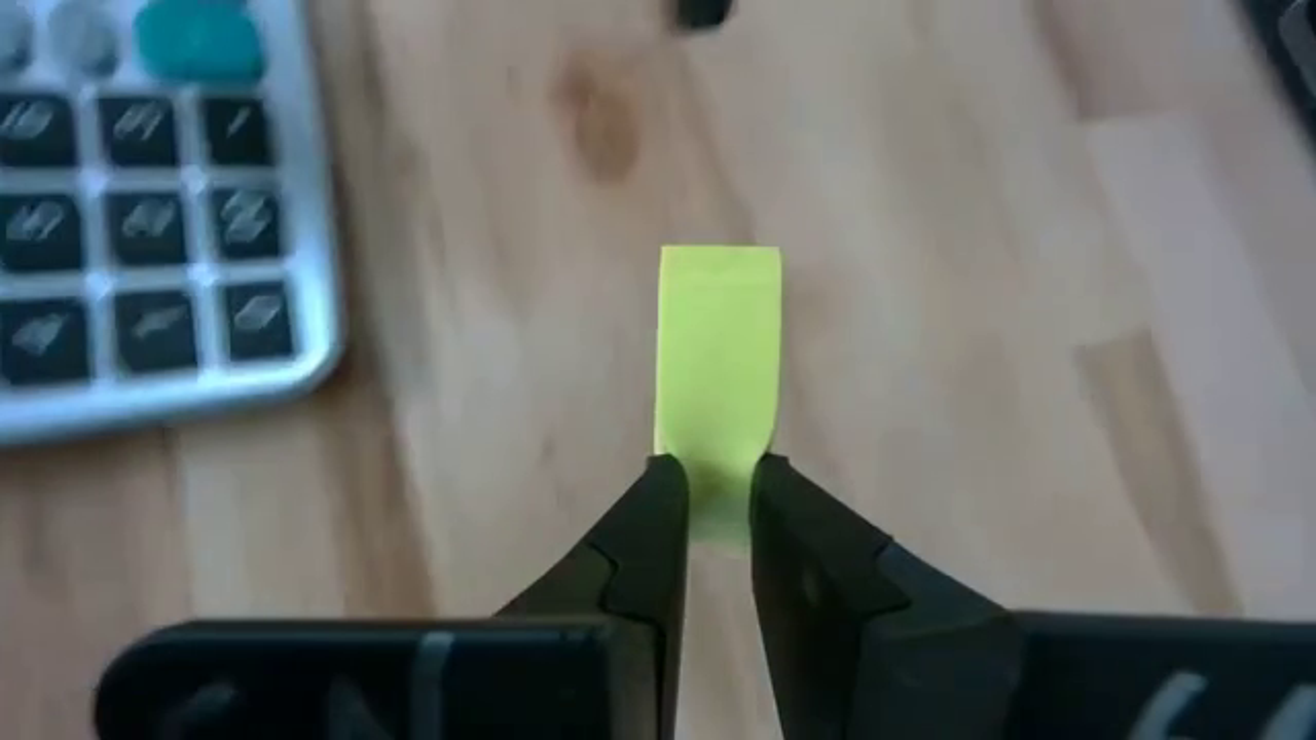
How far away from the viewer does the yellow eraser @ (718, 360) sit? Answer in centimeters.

10.3 cm

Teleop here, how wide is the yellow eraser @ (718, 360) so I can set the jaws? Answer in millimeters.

19 mm

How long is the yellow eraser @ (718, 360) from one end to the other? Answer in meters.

0.042 m

